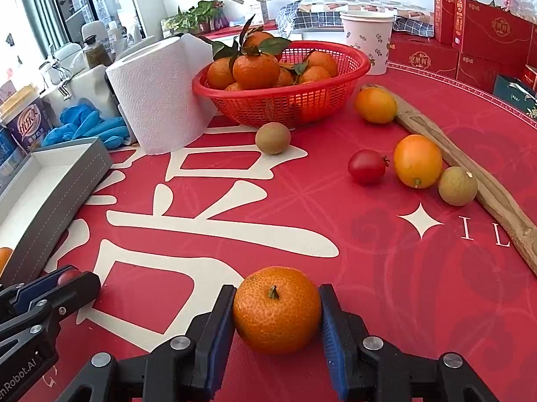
[request] Suppose the photo fades out column by column, beginning on the left. Is the longan gone before the middle of the picture?
[reply] No.
[request] Which of the mandarin at pixel [277, 309] or the longan sits with a smaller gap to the image's upper border?
[reply] The longan.
[request] Which way would you flick the longan, left or right from the camera's view, to widen its gap to the kiwi?
[reply] Right.
[request] If the kiwi gets picked up only if it is not closer to the camera than the mandarin at pixel [277, 309], does the kiwi get picked up?
[reply] Yes.
[request] If the box drawn around the mandarin at pixel [277, 309] is expanded until it covers the tomato at pixel [367, 166] too, which vertical edge of the box stays where it was, the right or left one?
[reply] Left.
[request] Seen through the back of a slide of this image, which side holds the tomato at pixel [367, 166], right or left?
[reply] Left.
